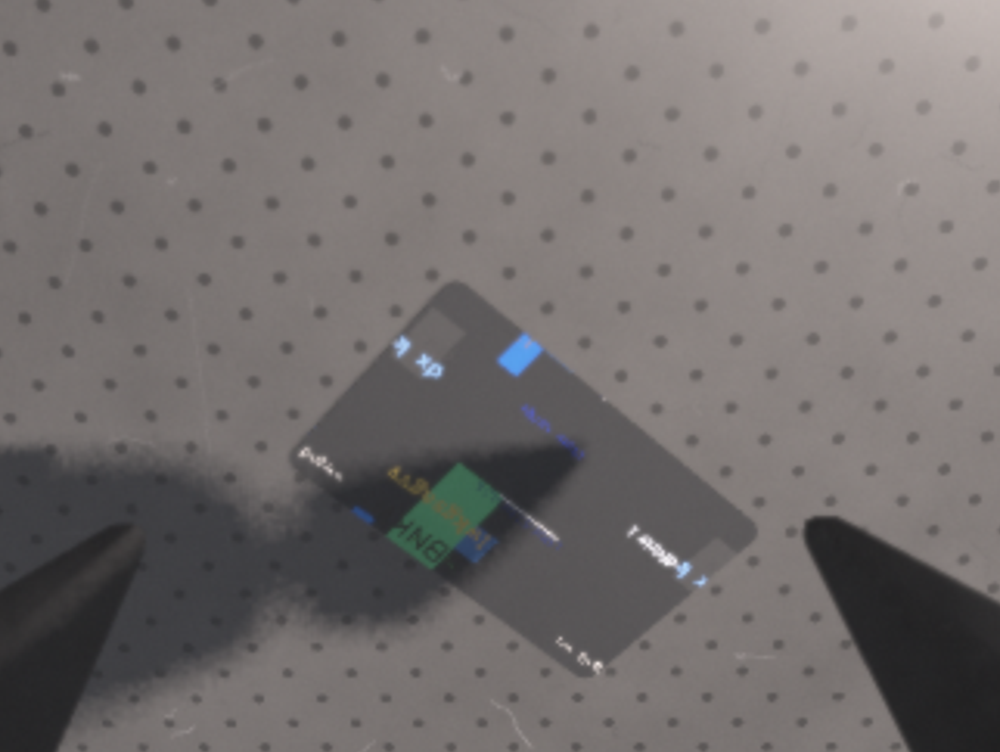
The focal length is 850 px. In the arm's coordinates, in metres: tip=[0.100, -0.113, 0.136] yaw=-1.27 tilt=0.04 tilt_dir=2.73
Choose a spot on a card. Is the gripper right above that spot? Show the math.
Card: at (520, 483)
Where the gripper would land: (474, 388)
Error right in the image ≈ 0.010 m
Error up in the image ≈ -0.022 m
Image right, in the arm's axes = (cos(yaw), sin(yaw)) = (cos(-1.27), sin(-1.27)) = (0.296, -0.955)
Image up, in the arm's axes = (-sin(yaw), cos(yaw)) = (0.955, 0.296)
Move = error right × image right + error up × image up = 0.010 × (0.296, -0.955) + (-0.022) × (0.955, 0.296) = (-0.018, -0.016) m
Goal = tip + move = (0.100, -0.113) + (-0.018, -0.016) = (0.082, -0.129) m
Length of the move = √((-0.018)² + (-0.016)²) = 0.024 m
Lined up (within 0.02 m)? 0.024 ≥ 0.02, so no
